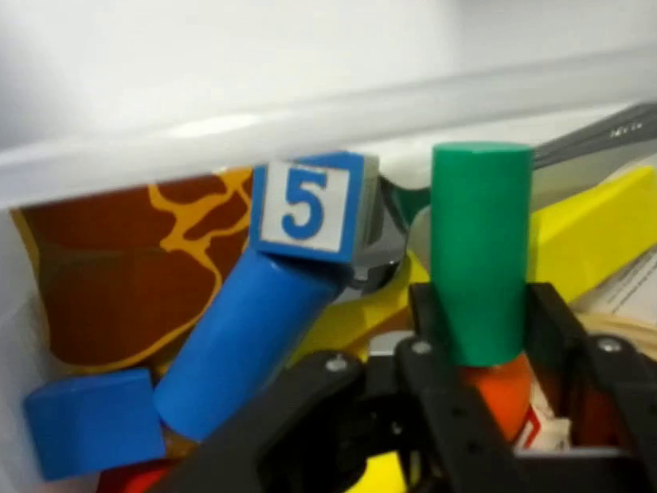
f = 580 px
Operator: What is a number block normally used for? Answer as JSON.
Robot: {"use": "playing, stacking and learning numbers"}
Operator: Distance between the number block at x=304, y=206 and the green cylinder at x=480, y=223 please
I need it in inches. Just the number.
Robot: 1.9
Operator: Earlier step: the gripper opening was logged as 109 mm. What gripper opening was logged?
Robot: The logged gripper opening was 109 mm.
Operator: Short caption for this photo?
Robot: Gripper above a bin of colorful objects
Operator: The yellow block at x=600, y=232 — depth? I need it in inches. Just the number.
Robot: 7.3
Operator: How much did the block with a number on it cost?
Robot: I can't tell its price from the photo.
